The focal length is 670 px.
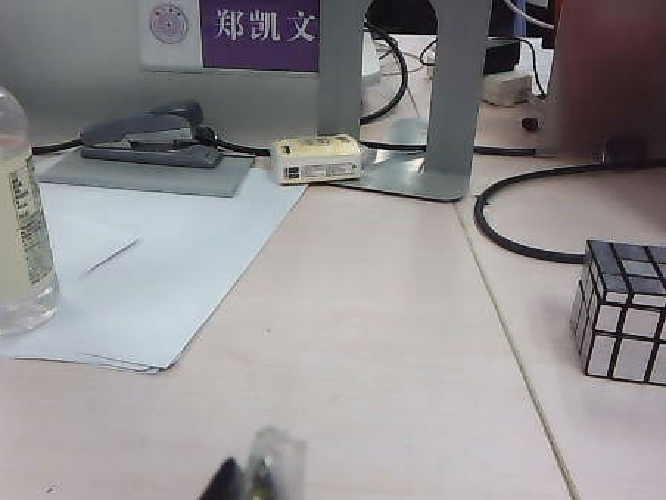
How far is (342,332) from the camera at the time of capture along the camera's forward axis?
41.5cm

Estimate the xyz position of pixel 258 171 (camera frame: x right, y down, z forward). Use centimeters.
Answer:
(-7.1, -7.4, 63.1)

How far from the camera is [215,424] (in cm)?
34.4

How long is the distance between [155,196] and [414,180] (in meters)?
0.234

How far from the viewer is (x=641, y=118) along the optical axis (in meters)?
0.666

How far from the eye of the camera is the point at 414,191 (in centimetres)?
59.8

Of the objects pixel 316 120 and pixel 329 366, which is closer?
pixel 329 366

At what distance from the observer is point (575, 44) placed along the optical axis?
0.634 metres

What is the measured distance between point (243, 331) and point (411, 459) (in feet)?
0.440

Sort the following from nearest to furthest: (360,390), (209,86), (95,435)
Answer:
1. (95,435)
2. (360,390)
3. (209,86)

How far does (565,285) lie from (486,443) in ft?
0.567

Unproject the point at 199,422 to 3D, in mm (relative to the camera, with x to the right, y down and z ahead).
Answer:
(-68, 87, 344)

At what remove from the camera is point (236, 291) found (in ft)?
1.477

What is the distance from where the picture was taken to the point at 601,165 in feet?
2.155

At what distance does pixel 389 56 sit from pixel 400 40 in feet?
0.618

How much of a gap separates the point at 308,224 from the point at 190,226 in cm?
9.4

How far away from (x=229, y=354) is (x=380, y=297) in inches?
4.48

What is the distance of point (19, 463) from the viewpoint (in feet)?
1.038

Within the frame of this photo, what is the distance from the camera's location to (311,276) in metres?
0.471

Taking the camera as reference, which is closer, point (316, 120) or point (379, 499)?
point (379, 499)

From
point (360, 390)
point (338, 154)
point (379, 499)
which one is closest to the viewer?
point (379, 499)

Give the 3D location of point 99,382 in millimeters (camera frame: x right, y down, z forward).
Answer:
(-127, 72, 367)

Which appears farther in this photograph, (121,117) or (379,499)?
(121,117)
